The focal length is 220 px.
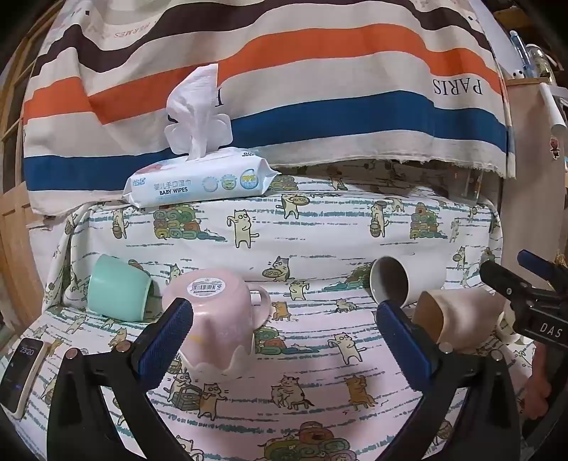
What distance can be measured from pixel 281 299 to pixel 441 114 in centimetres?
46.4

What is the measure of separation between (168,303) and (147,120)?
0.31 meters

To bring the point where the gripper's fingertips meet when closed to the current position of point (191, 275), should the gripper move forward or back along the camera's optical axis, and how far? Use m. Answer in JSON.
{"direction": "forward", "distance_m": 0.068}

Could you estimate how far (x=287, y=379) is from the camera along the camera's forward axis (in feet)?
0.60

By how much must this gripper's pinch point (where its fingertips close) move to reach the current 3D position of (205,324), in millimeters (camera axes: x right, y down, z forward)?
(-60, 34, 24)

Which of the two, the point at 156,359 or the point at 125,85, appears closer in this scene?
the point at 156,359

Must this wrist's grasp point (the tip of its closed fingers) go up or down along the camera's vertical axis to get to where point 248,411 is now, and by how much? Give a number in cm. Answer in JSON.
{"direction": "down", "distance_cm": 11.8}

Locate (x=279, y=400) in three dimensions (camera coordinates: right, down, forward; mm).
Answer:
(-3, 148, 157)

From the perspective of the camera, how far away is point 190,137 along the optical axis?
10.86 inches

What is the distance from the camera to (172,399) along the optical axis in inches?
5.61

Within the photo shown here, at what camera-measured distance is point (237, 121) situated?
0.33m

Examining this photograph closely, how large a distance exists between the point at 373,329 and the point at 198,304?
216 millimetres

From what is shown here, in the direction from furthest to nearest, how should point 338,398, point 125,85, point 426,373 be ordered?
point 125,85
point 338,398
point 426,373

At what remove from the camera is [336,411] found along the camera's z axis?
142 millimetres

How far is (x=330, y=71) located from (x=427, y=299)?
357mm

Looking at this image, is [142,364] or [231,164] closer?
[142,364]

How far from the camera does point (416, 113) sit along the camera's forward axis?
0.25 metres

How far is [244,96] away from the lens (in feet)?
0.98

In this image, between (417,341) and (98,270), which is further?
(98,270)

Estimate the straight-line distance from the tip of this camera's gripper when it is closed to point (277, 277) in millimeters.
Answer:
181

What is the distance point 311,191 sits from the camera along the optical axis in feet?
1.20

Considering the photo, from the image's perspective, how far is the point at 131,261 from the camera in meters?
0.29

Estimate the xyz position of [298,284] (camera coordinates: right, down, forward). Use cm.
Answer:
(2.5, 7.5, 33.9)

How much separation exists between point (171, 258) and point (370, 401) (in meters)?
0.31

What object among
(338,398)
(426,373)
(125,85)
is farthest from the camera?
(125,85)

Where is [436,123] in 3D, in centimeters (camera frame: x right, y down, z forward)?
(30.2, -22.4, 30.7)

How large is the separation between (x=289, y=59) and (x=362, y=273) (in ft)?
1.22
